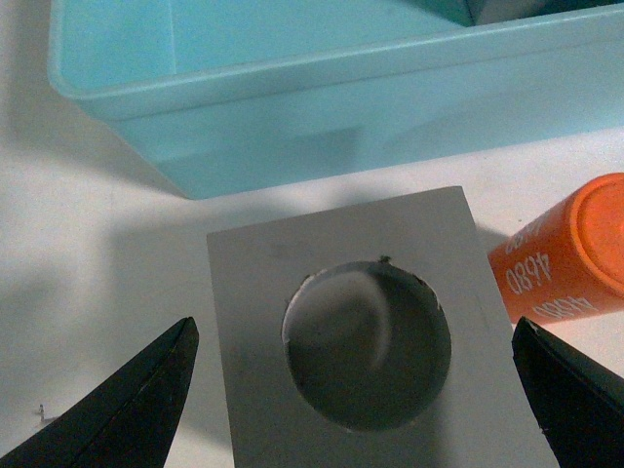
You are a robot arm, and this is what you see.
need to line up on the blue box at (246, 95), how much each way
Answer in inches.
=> Along its own axes, the gripper should go toward the blue box by 1.2in to the left and 1.8in up.
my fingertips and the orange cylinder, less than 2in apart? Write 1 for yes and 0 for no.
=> 0
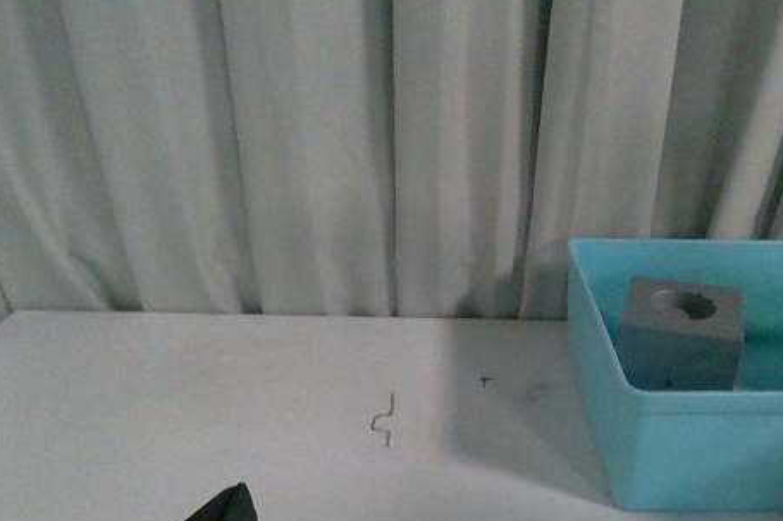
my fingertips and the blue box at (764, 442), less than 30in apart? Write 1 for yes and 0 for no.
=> 1
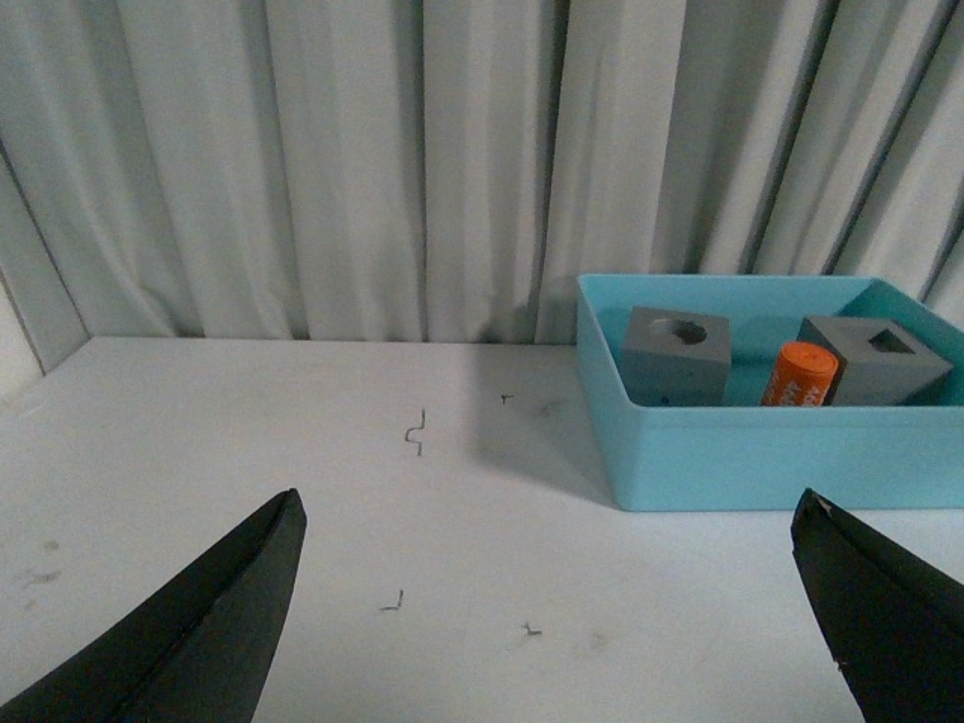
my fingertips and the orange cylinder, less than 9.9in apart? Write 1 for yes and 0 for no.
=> 0
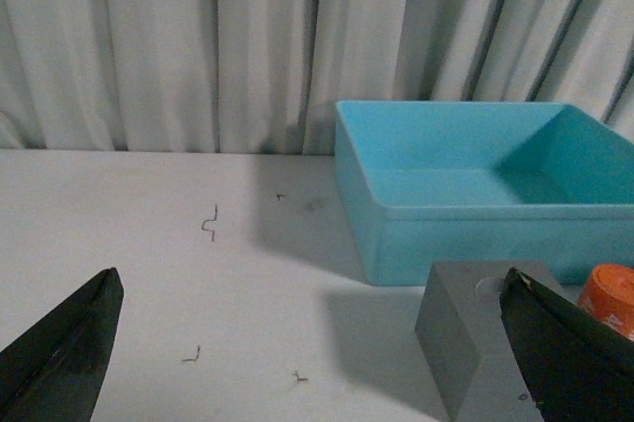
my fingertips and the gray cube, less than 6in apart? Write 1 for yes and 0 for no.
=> 0
